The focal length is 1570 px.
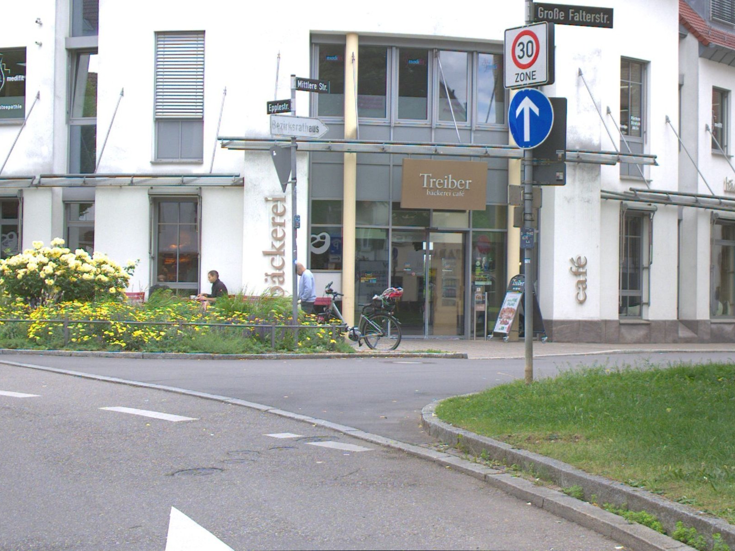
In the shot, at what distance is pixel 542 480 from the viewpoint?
9720 millimetres

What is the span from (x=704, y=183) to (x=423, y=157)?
8.76 m

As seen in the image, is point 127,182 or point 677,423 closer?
point 677,423

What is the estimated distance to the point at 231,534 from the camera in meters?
8.47

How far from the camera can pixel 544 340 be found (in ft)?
110

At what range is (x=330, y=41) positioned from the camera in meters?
32.5

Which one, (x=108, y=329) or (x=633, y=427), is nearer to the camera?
(x=633, y=427)

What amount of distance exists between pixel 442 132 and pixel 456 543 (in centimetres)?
2512

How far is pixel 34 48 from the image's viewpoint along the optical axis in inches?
1335

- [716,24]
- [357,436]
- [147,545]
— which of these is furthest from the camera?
[716,24]

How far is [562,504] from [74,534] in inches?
107

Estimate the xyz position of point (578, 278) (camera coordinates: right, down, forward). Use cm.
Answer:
(450, 7, 3360)

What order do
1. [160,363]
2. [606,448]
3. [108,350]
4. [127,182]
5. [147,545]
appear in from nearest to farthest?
[147,545] < [606,448] < [160,363] < [108,350] < [127,182]

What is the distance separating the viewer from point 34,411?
49.7 ft

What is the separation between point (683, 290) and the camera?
36.4m

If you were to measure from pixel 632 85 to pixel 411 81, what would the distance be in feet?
17.8

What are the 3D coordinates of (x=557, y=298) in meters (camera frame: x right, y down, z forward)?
(4.08, 0.50, 33.79)

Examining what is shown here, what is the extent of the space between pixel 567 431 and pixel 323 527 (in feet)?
11.1

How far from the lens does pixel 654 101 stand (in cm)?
3589

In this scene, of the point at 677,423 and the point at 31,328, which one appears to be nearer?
the point at 677,423

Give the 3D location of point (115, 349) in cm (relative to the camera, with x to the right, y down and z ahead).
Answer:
(-364, 106, 2273)

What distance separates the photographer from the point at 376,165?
32635 millimetres

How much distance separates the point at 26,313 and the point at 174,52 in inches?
365
